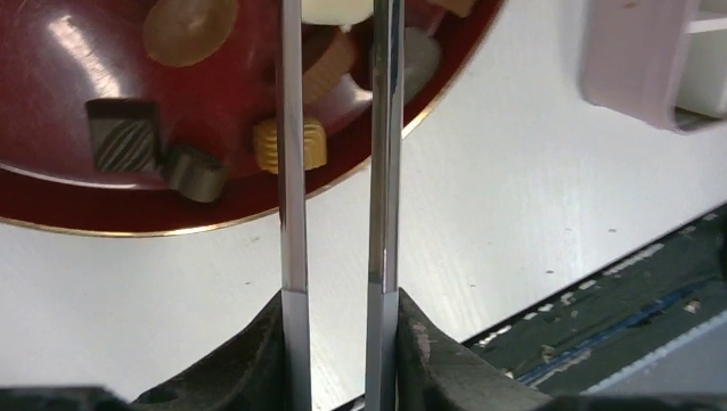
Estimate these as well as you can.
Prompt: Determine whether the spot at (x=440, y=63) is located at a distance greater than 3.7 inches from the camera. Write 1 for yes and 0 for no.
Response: 1

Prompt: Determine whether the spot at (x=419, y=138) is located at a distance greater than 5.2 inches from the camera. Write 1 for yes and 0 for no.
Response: 1

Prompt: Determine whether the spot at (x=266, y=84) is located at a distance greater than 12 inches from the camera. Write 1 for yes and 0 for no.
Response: 0

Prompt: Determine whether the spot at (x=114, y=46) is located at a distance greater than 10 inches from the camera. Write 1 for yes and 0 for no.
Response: 0

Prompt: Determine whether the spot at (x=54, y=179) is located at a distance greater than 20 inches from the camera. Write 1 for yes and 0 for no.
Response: 0

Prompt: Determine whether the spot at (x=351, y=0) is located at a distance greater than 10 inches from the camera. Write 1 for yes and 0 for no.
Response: 0

